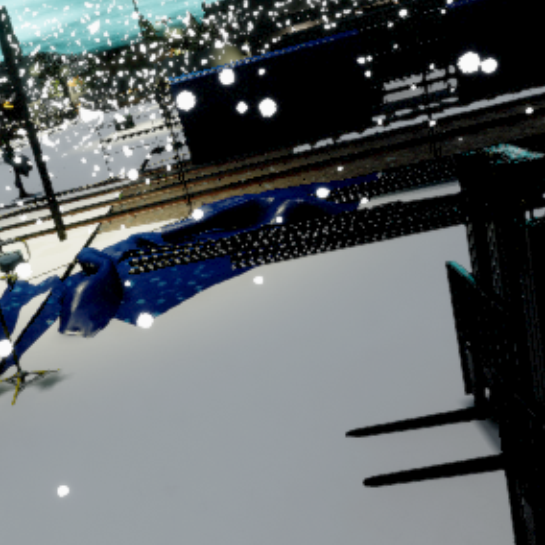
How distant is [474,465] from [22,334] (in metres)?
6.59

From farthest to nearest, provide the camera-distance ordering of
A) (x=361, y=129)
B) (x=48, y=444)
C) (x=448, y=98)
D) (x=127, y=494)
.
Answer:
(x=448, y=98), (x=361, y=129), (x=48, y=444), (x=127, y=494)

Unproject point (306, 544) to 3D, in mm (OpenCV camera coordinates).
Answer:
(177, 1838, 4443)

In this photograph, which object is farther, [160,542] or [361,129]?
[361,129]

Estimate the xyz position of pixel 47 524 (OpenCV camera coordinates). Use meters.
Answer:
(-1.89, 2.10, 4.95)

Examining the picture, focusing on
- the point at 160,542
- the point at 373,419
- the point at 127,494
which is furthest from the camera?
the point at 373,419

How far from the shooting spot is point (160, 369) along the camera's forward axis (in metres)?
7.28

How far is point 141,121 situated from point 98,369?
48.3m

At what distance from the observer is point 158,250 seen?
1110 cm

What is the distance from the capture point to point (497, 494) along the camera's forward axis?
4705 millimetres

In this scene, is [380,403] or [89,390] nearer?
[380,403]

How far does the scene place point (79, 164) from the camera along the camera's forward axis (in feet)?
100

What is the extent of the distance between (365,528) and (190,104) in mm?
3648

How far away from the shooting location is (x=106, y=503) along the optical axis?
511cm

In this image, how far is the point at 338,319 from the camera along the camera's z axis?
773 centimetres

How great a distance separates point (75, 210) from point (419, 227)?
10676 millimetres

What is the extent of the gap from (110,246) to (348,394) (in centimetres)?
762

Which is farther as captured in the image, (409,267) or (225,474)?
(409,267)

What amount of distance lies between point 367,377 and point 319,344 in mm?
926

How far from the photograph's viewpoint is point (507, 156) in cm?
443

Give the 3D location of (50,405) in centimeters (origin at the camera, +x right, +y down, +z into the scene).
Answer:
(-259, 156, 686)

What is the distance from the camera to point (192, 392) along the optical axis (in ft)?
21.8

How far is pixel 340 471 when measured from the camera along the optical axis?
16.8ft
